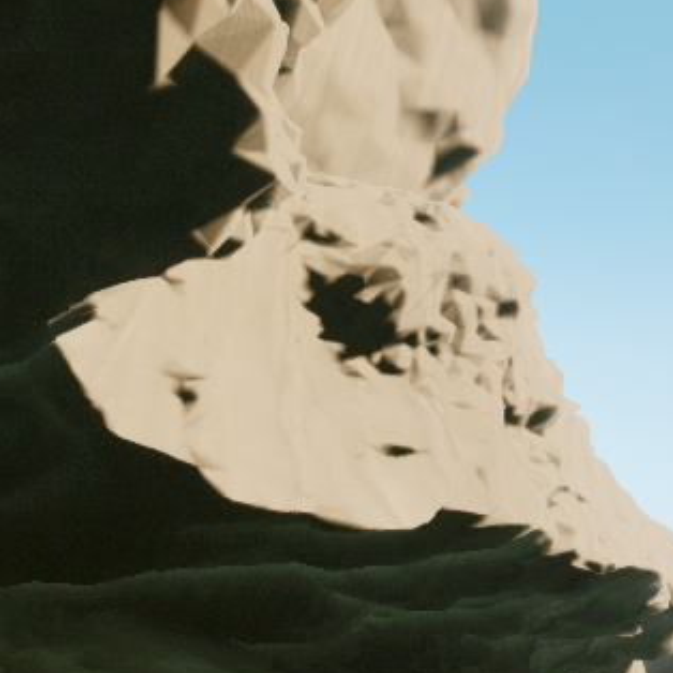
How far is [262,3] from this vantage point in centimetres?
1253

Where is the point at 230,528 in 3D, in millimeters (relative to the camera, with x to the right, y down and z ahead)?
(-1604, 2700, 10407)

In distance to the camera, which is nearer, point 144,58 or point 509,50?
point 144,58

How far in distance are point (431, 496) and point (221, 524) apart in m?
3.33

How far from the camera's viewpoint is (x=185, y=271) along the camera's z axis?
13471 millimetres

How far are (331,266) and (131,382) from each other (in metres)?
7.45

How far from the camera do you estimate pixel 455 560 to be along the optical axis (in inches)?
683

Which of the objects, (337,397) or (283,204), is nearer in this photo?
(337,397)

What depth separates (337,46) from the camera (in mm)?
20731

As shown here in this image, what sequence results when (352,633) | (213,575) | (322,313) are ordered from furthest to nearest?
(352,633) → (213,575) → (322,313)

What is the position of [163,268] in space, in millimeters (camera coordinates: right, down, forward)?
(-3598, -1419, 13818)

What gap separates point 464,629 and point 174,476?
15149mm

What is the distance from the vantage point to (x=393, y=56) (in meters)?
24.3

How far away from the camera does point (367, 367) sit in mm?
15268

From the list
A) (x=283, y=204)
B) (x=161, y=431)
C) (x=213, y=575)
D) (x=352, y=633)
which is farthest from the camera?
(x=352, y=633)

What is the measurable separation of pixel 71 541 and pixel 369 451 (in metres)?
5.09

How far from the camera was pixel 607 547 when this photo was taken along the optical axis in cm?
1837

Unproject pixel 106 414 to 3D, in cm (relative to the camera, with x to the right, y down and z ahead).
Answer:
(-321, 105, 940)

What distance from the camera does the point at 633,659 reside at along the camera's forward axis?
34.4 metres

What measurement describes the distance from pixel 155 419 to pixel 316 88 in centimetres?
1448

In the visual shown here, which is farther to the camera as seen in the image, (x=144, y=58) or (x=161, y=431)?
(x=144, y=58)

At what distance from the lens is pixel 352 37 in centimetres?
2149

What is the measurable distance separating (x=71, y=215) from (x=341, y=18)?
1212cm
